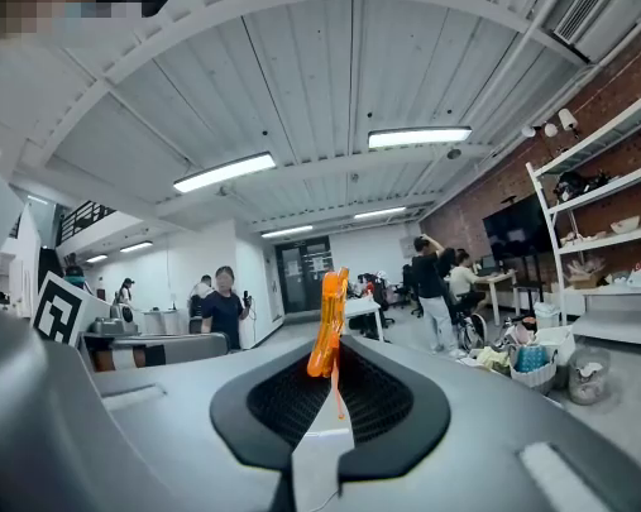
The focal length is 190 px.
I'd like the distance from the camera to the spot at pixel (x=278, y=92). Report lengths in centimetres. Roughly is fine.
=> Approximately 136 centimetres.
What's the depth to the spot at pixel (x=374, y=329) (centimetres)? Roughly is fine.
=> Depth: 299 centimetres.
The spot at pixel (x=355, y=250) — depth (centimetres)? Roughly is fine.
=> The spot at pixel (x=355, y=250) sits about 525 centimetres away.
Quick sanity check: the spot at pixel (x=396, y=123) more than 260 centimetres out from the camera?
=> No
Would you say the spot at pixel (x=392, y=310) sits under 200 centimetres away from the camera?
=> No
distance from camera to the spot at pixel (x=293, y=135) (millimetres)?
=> Estimated at 1951 millimetres.
